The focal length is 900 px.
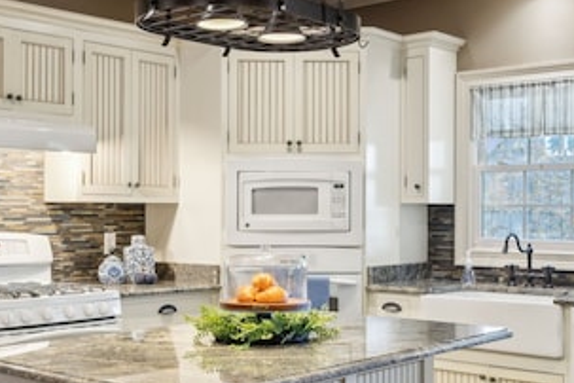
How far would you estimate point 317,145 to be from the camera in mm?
5066

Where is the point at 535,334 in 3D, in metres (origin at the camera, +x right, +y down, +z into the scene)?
(1.20, 0.70, 4.39)

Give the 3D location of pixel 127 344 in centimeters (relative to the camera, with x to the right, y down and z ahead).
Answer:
(-49, 47, 275)

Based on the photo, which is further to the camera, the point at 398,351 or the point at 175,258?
the point at 175,258

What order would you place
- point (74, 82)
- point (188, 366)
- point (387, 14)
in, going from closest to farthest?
point (188, 366) → point (74, 82) → point (387, 14)

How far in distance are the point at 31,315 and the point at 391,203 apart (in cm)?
219

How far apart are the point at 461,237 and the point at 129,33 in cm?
228

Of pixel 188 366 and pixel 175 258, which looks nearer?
pixel 188 366

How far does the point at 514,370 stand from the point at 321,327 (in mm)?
1994

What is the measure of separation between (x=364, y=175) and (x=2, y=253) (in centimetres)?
200

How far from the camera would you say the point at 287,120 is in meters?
5.08

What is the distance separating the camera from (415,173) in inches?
208

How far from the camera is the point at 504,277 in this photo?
521cm

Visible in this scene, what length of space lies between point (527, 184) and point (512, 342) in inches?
45.5

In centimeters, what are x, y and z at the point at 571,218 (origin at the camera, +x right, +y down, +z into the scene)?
(159, 16, 511)

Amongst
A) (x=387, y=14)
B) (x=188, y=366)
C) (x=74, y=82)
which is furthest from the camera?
(x=387, y=14)

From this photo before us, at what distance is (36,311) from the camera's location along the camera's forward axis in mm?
4074

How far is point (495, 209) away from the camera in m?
5.39

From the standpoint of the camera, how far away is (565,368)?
4.34 m

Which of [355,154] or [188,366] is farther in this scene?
[355,154]

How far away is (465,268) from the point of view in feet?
17.6

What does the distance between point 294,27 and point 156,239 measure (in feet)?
9.69

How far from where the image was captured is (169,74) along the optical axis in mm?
5278
